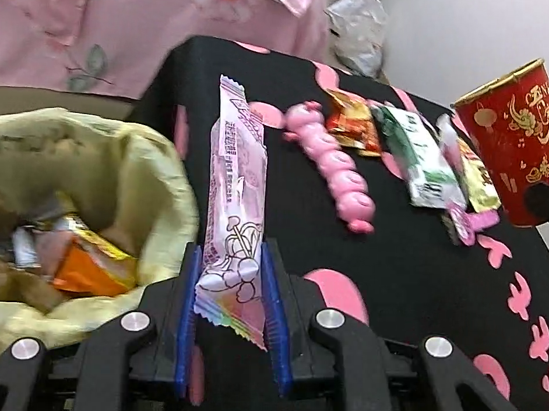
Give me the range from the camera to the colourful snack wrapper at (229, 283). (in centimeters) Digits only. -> 10.8
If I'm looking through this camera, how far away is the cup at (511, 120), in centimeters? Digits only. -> 14.1
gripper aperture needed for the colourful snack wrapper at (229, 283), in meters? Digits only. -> 0.020
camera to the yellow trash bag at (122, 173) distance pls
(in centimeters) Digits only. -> 32.1
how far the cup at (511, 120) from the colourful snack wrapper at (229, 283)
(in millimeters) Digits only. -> 162
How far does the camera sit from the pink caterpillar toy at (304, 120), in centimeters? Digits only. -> 33.8
